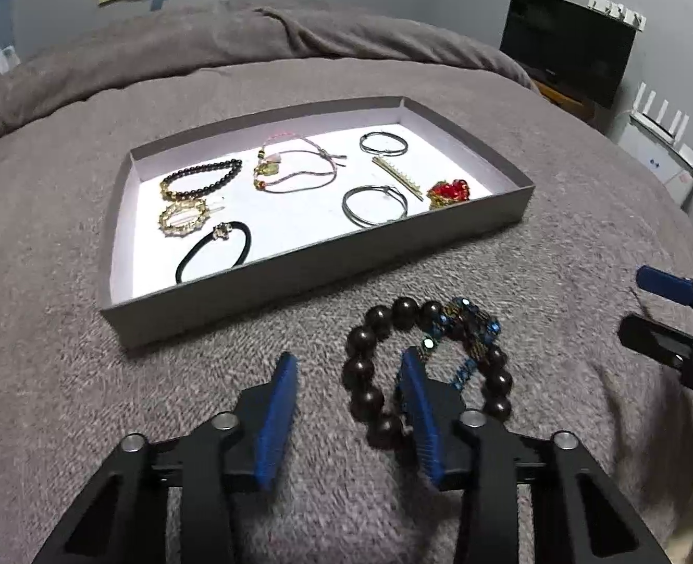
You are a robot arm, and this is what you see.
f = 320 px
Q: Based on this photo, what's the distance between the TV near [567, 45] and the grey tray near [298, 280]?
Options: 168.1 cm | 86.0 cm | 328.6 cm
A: 168.1 cm
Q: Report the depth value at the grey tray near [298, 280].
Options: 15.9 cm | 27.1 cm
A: 15.9 cm
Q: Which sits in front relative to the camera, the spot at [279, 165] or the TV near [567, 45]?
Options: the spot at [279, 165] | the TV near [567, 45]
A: the spot at [279, 165]
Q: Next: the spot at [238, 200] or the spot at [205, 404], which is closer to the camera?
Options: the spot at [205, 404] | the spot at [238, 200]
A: the spot at [205, 404]
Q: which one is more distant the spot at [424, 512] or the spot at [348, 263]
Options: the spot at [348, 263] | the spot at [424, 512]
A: the spot at [348, 263]
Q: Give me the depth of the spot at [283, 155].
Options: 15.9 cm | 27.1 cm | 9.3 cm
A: 27.1 cm
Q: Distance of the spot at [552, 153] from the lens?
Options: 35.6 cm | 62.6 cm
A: 35.6 cm
